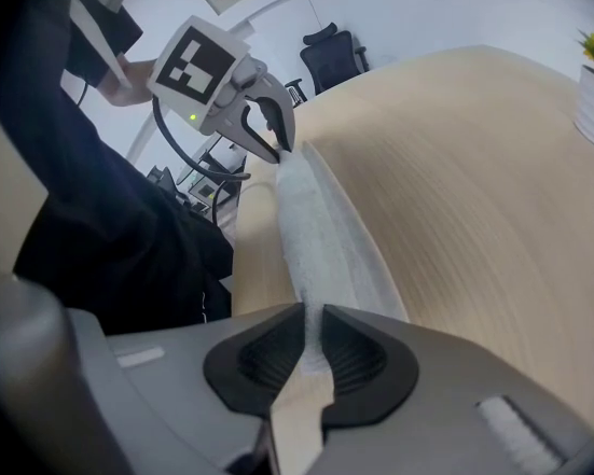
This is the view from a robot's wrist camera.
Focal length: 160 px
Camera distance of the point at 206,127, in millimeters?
148 mm
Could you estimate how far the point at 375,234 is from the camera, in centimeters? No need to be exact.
15 cm
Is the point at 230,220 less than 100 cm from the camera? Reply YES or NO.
NO
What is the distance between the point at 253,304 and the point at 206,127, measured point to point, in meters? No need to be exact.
0.21 m
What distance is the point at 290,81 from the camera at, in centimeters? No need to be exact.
126 cm
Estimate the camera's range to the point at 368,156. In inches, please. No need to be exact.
7 in
